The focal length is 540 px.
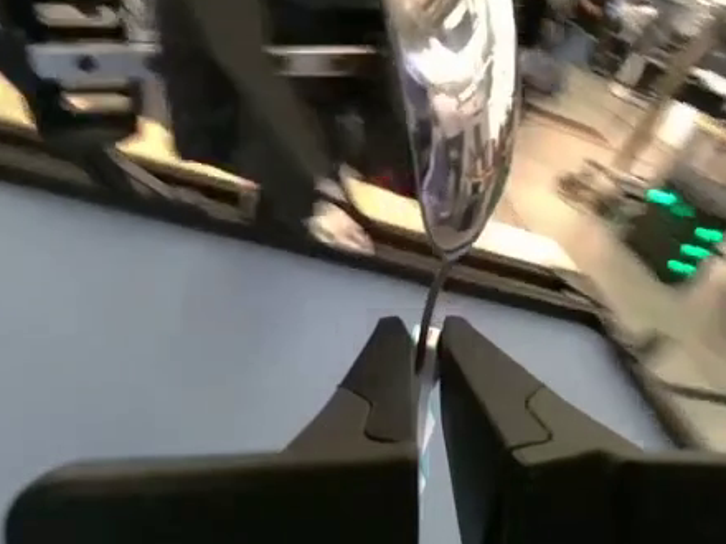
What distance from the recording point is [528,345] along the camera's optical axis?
1.676 ft

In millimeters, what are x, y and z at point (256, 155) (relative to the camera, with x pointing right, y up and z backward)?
(-30, 33, -151)

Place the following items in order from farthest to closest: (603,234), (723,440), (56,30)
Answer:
1. (603,234)
2. (723,440)
3. (56,30)

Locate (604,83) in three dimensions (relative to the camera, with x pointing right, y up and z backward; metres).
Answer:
(2.032, 1.588, -4.459)

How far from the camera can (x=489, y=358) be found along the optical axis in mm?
86

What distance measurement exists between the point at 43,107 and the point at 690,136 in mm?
3893

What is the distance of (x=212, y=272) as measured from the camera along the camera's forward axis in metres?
0.427

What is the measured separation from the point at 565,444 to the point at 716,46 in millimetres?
4157

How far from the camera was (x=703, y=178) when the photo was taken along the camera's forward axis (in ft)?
10.146

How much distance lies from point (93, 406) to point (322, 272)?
0.739 feet

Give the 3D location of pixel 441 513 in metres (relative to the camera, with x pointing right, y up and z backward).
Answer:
(0.048, -0.148, -0.331)

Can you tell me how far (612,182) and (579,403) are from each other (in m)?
3.624

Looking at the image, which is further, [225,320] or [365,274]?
[365,274]

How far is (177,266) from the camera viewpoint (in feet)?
1.373

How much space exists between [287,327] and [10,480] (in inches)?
7.80

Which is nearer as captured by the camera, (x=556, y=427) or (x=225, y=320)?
(x=556, y=427)

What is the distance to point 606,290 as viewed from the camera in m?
2.681

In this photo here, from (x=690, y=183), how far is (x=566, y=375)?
303.3 cm

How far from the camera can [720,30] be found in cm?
325.8

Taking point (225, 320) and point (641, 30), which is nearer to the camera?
point (225, 320)

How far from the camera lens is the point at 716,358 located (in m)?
2.537

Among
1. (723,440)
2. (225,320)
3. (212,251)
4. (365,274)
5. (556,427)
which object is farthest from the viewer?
(723,440)

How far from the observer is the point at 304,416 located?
35.0 centimetres
